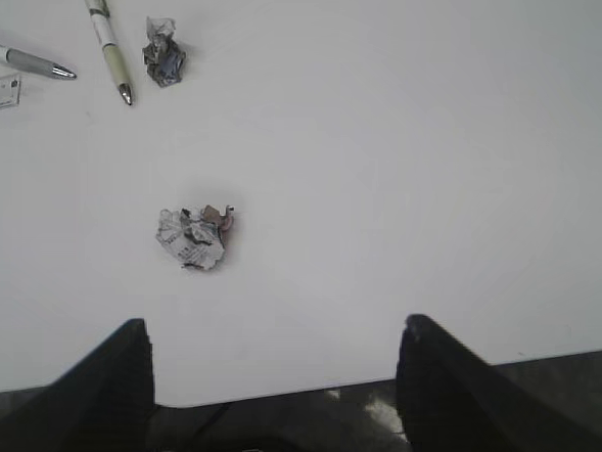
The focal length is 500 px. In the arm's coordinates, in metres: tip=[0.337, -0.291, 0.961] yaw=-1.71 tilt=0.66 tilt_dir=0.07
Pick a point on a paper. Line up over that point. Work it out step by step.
Paper: pixel (191, 234)
Spot straight below the gripper: (317, 333)
Error right in the picture ≈ -0.075 m
Error up in the picture ≈ 0.061 m
Picture right, in the arm's axes = (cos(yaw), sin(yaw)) = (cos(-1.71), sin(-1.71)) = (-0.139, -0.990)
Picture up, in the arm's axes = (-sin(yaw), cos(yaw)) = (0.990, -0.139)
Move = error right * picture right + error up * picture up = -0.075 * (-0.139, -0.990) + 0.061 * (0.990, -0.139) = (0.071, 0.066) m
Target = tip + move = (0.337, -0.291) + (0.071, 0.066) = (0.408, -0.225) m
Distance to move = sqrt(0.071^2 + 0.066^2) = 0.097 m
Lined up already (within 0.02 m)? 0.097 >= 0.02, so no
